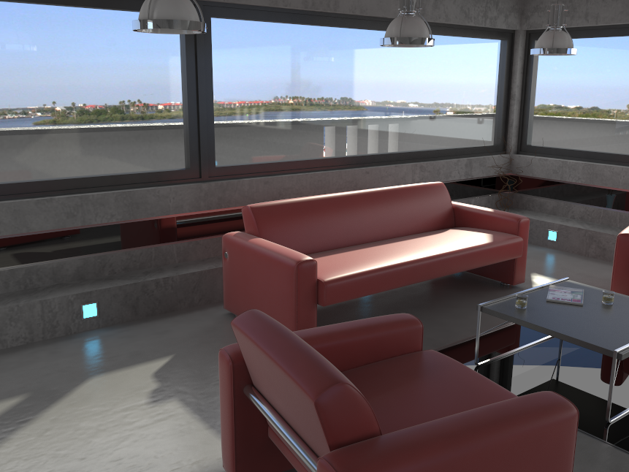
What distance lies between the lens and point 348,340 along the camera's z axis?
120 inches

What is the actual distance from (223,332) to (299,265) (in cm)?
94

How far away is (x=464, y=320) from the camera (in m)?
5.10

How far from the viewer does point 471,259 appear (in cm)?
528

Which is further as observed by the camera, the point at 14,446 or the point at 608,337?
the point at 608,337

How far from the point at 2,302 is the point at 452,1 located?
5.29m

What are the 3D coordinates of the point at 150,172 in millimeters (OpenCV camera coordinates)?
(-1352, -520, 5378)

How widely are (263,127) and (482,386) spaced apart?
3.78m

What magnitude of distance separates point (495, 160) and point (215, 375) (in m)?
5.06

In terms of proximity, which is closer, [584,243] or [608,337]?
[608,337]

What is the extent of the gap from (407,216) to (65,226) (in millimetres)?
2896

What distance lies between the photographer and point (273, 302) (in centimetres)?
457

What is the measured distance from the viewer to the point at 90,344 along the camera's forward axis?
15.2 ft

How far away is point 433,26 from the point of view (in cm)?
699

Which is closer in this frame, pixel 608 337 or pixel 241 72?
pixel 608 337

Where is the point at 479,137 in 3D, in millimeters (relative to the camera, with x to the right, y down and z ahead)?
(2021, -1202, 7875)

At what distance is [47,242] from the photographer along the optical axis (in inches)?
193

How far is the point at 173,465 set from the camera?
3169 millimetres

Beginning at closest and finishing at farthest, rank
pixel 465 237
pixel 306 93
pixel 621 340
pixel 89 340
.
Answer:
pixel 621 340
pixel 89 340
pixel 465 237
pixel 306 93

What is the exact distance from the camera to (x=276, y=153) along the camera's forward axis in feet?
20.2

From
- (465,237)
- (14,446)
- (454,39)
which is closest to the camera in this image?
(14,446)

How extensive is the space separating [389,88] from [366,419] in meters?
5.19

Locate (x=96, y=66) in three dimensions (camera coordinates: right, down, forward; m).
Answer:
(-1.67, -1.30, 5.02)
